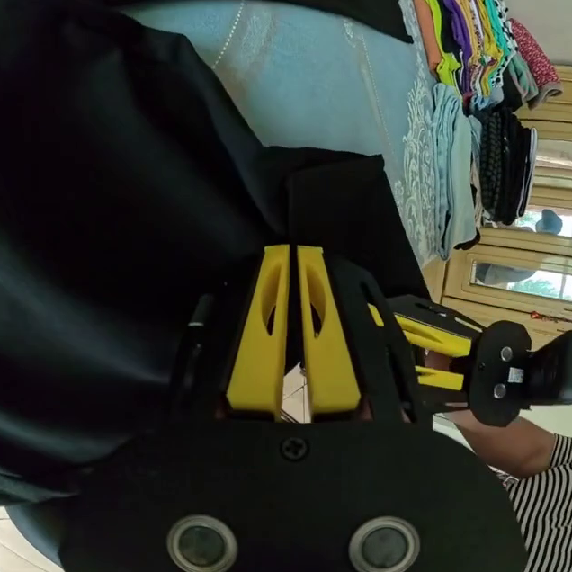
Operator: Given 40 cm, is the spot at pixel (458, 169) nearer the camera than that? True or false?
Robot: false
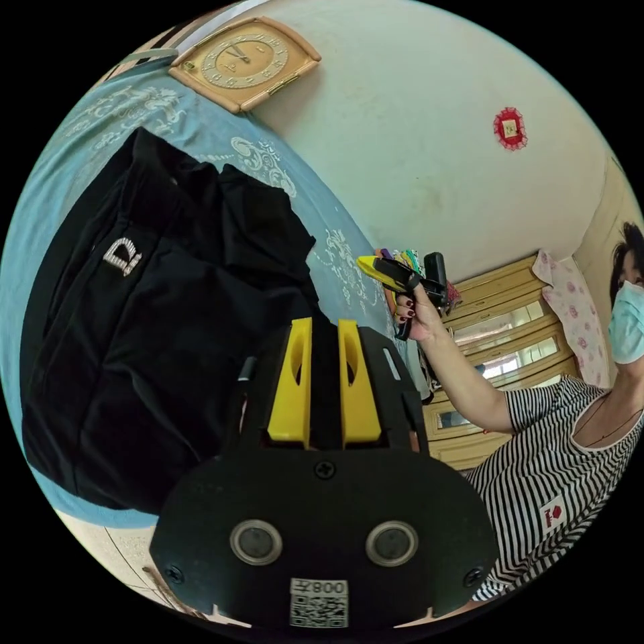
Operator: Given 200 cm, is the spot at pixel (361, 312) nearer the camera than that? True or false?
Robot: true
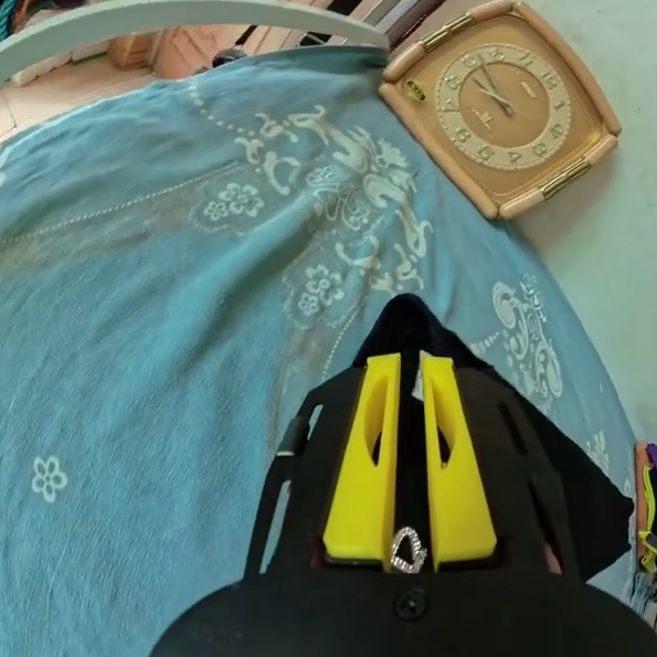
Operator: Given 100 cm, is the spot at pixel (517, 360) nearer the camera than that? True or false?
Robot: true
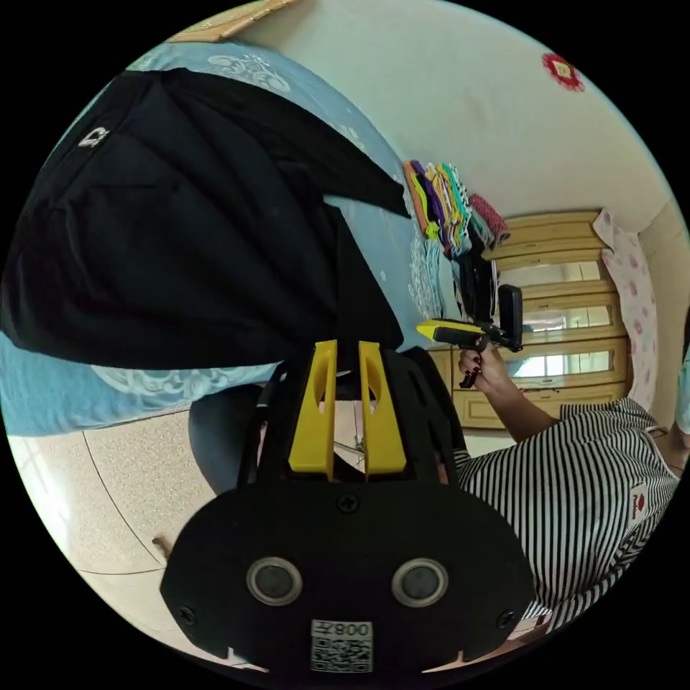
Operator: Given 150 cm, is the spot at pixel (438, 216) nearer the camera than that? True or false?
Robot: true
